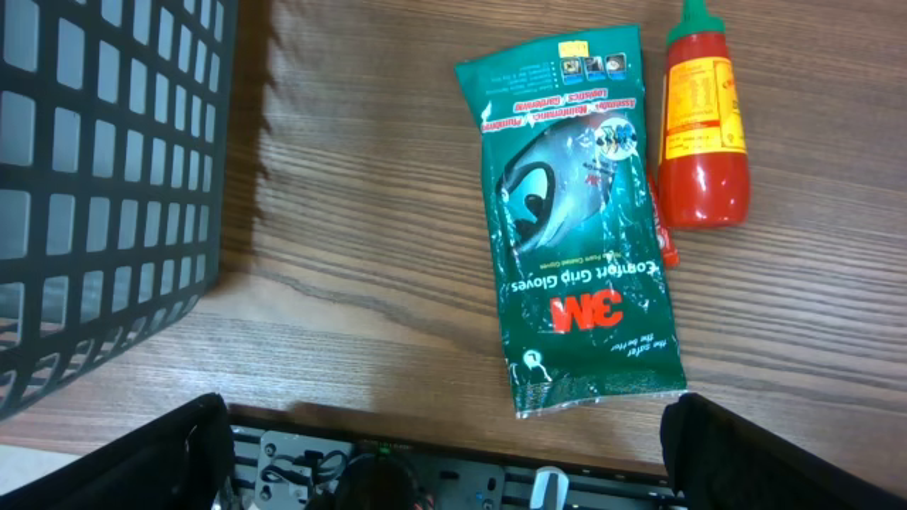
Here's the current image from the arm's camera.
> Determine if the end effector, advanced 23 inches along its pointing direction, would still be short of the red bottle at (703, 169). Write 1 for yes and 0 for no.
0
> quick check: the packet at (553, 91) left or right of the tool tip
My answer: right.
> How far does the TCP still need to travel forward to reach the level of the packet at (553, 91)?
Still 28.8 centimeters.
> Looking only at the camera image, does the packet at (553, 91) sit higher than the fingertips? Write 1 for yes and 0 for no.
1.
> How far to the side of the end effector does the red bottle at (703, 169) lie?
That's 17.6 centimeters to the right.
